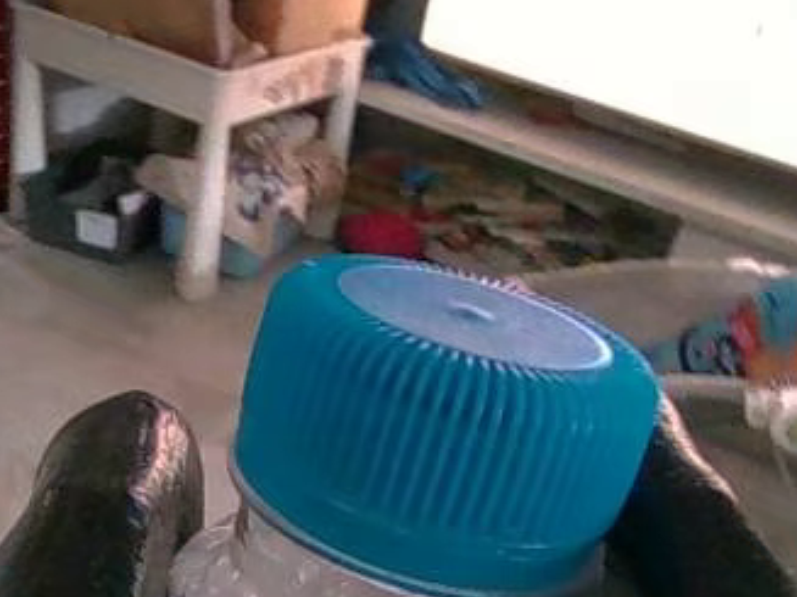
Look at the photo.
| true width of the ribbed blue cap near x=447, y=427 | 2.8 centimeters. |
| distance from camera to the ribbed blue cap near x=447, y=427 | 6.4 centimeters. |
